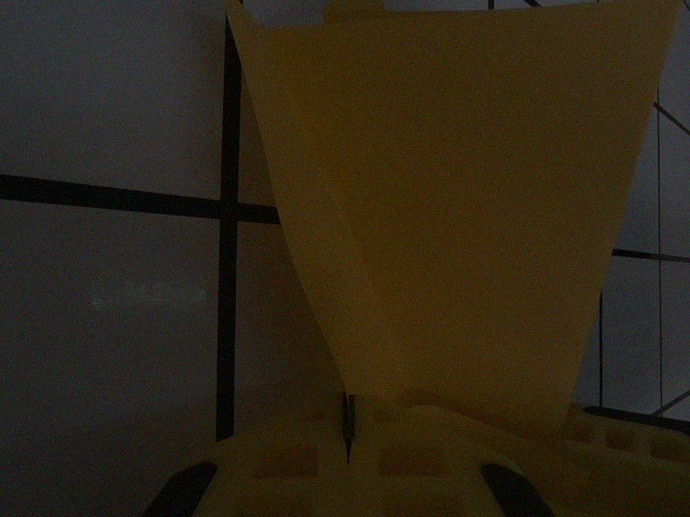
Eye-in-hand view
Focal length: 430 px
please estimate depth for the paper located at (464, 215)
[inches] 3.9 inches
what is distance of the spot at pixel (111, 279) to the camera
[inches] 3.0 inches
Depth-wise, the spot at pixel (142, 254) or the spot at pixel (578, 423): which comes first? The spot at pixel (142, 254)
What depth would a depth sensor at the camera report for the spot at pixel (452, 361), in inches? 4.5 inches
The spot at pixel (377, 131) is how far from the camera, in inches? 3.7 inches
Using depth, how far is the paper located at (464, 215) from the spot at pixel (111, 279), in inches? 2.9 inches
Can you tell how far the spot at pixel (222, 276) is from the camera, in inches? 3.5 inches
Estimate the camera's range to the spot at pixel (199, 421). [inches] 3.4 inches
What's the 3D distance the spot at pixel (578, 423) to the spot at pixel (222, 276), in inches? 4.4 inches
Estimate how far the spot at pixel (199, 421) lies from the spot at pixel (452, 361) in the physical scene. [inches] 2.6 inches
